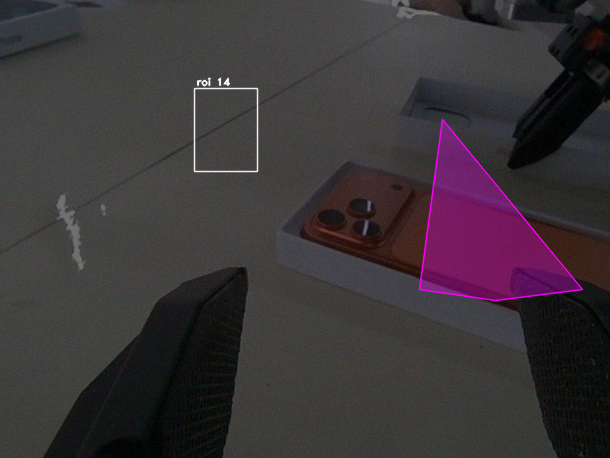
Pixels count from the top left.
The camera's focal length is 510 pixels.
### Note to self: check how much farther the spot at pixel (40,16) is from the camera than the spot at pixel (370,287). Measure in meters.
0.282 m

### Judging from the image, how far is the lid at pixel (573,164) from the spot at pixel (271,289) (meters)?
0.239 m

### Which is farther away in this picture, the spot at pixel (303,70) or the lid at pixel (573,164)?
the spot at pixel (303,70)

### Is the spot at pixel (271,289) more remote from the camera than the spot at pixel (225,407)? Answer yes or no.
yes

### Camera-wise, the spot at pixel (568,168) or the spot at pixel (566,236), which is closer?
the spot at pixel (566,236)

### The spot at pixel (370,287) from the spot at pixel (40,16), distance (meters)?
0.481 m

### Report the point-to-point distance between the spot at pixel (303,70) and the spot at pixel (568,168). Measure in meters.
0.275 m

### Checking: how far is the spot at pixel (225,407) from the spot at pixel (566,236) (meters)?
0.239 m

